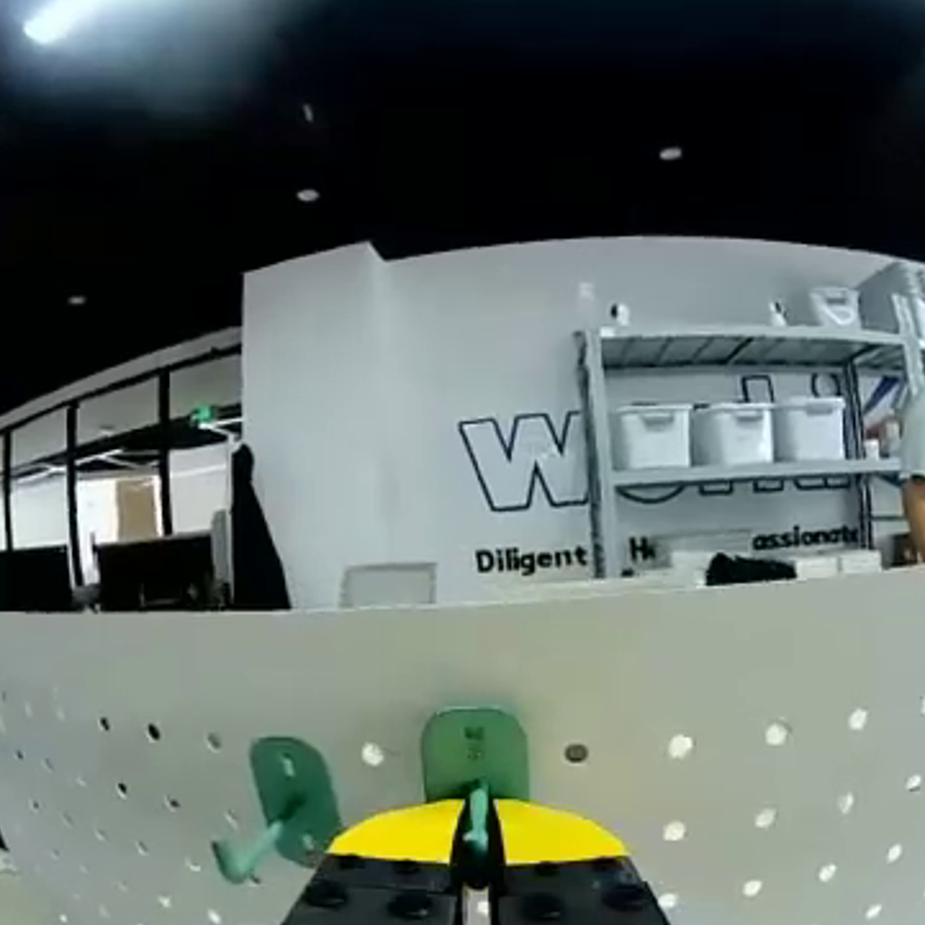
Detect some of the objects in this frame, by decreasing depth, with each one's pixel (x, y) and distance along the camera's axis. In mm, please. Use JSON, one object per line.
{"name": "black computer monitor", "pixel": [176, 571], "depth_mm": 2846}
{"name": "grey metal shelf", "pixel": [653, 348], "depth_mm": 2136}
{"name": "white storage bin", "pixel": [723, 432], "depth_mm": 1954}
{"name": "white storage bin", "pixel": [659, 435], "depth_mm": 1941}
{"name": "white storage bin", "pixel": [820, 307], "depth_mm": 1896}
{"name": "white storage bin", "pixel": [813, 427], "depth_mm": 1881}

